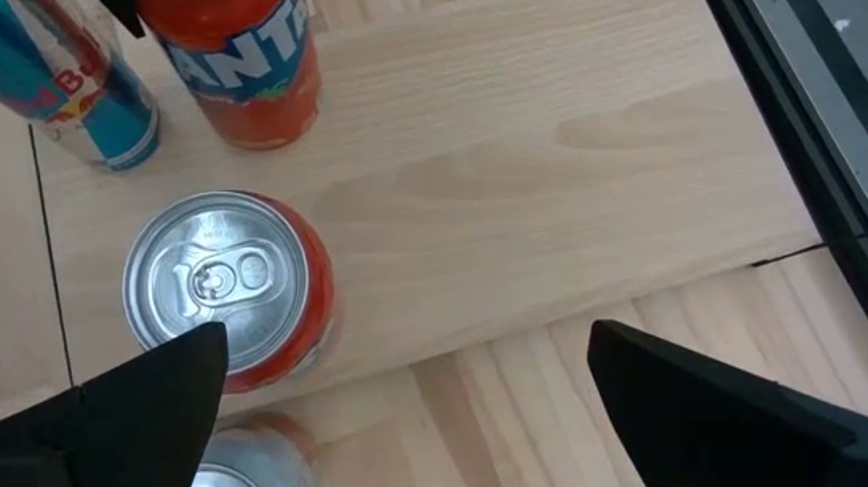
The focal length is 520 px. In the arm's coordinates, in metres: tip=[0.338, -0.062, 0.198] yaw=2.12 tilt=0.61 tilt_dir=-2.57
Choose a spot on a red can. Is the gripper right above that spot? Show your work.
Red can: at (226, 286)
Going straight down, the gripper lands at: (390, 366)
Error right in the image ≈ -0.052 m
Error up in the image ≈ 0.019 m
Image right, in the arm's axes = (cos(yaw), sin(yaw)) = (cos(2.12), sin(2.12)) = (-0.522, 0.853)
Image up, in the arm's axes = (-sin(yaw), cos(yaw)) = (-0.853, -0.522)
Move = error right × image right + error up × image up = -0.052 × (-0.522, 0.853) + 0.019 × (-0.853, -0.522) = (0.011, -0.054) m
Target = tip + move = (0.338, -0.062) + (0.011, -0.054) = (0.349, -0.116) m
Length of the move = √(0.011² + (-0.054)²) = 0.055 m
Lined up (within 0.02 m)? 0.055 ≥ 0.02, so no
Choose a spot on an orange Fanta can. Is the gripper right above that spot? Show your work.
Orange Fanta can: at (234, 40)
Going straight down, the gripper lands at: (390, 366)
Error right in the image ≈ -0.061 m
Error up in the image ≈ 0.115 m
Image right, in the arm's axes = (cos(yaw), sin(yaw)) = (cos(2.12), sin(2.12)) = (-0.522, 0.853)
Image up, in the arm's axes = (-sin(yaw), cos(yaw)) = (-0.853, -0.522)
Move = error right × image right + error up × image up = -0.061 × (-0.522, 0.853) + 0.115 × (-0.853, -0.522) = (-0.066, -0.112) m
Target = tip + move = (0.338, -0.062) + (-0.066, -0.112) = (0.272, -0.174) m
Length of the move = √((-0.066)² + (-0.112)²) = 0.130 m
Lined up (within 0.02 m)? 0.130 ≥ 0.02, so no
